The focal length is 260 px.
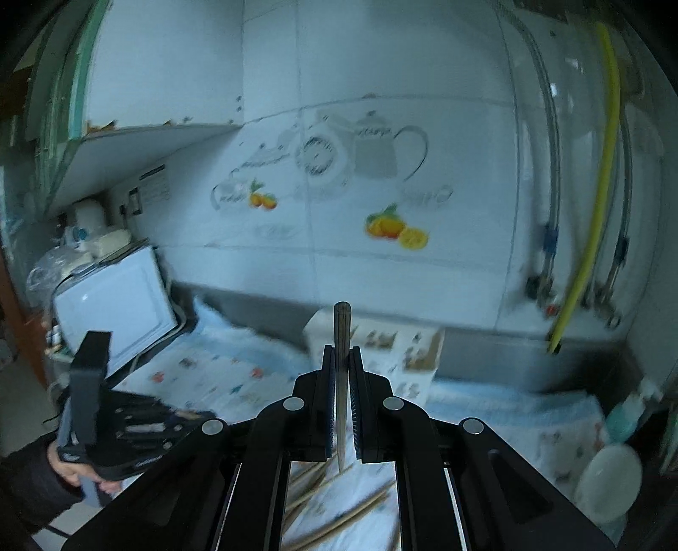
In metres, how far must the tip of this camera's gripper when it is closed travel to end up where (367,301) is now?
0.332

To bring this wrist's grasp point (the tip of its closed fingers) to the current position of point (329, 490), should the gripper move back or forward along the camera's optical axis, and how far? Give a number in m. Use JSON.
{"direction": "forward", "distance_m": 0.141}

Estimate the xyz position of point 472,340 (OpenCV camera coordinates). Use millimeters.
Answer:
(222, 87, 385)

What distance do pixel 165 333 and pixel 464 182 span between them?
0.769 meters

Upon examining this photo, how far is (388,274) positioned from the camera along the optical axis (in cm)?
42.1

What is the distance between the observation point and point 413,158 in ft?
1.074

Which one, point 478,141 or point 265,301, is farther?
point 265,301

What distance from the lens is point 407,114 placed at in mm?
301

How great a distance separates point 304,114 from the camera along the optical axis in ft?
1.152

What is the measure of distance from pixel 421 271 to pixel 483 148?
213mm

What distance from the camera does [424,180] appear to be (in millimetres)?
335

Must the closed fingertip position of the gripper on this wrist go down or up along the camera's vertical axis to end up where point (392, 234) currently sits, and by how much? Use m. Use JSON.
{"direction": "up", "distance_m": 0.119}

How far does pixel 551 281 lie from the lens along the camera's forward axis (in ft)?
0.919

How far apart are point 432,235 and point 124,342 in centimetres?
71.5

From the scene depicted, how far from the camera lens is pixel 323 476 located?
29.0 cm

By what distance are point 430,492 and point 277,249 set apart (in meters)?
0.476

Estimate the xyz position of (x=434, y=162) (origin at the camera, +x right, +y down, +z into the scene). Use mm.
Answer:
(136, -176, 318)

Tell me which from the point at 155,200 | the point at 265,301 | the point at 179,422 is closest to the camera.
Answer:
the point at 179,422

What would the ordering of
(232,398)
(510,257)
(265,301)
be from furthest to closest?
1. (265,301)
2. (232,398)
3. (510,257)

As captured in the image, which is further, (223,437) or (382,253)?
(382,253)

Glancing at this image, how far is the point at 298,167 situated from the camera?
39.7 centimetres

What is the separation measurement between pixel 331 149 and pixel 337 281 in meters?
0.225

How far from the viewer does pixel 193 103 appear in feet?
0.918

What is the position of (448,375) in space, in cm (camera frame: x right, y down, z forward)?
(20.1, 15.8, 42.7)

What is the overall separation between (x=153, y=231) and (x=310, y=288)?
55.4cm

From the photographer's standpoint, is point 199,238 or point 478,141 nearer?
point 478,141

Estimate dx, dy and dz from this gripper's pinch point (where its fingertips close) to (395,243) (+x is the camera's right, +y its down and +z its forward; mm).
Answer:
(88, -106, 264)
